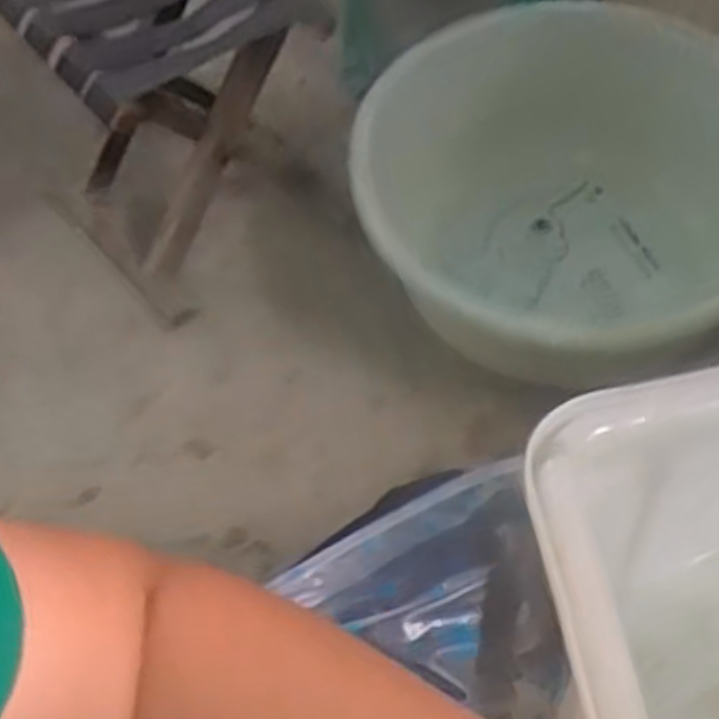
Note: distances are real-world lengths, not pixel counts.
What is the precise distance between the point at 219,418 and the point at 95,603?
0.80 metres

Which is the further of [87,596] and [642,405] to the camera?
[642,405]

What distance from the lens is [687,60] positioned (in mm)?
1338

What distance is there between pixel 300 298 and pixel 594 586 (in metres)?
0.90

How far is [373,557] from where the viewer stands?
0.54 meters

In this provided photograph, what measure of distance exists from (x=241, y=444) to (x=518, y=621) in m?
0.64

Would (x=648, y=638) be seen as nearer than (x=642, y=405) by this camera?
No

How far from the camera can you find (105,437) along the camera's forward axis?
1.21 meters

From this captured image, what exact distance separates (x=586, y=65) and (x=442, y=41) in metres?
0.21

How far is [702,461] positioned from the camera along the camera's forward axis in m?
0.55

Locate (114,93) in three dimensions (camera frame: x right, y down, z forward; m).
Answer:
(-0.228, -0.240, 1.016)

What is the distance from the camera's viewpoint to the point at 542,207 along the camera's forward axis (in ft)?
4.20

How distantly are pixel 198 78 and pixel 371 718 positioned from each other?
1.11 m

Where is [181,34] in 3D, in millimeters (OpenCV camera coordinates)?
(-175, -315, 1094)

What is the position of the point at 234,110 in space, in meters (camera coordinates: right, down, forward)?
(-0.128, -0.250, 1.121)

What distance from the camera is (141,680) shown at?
32.8cm

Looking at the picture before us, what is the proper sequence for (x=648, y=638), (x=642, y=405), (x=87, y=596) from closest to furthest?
(x=87, y=596) → (x=642, y=405) → (x=648, y=638)

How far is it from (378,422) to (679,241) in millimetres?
622

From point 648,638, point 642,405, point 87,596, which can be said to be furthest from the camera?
point 648,638

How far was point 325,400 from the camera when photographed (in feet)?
3.73

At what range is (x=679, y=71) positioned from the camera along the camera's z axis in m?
1.35

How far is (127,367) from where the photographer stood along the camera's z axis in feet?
4.13
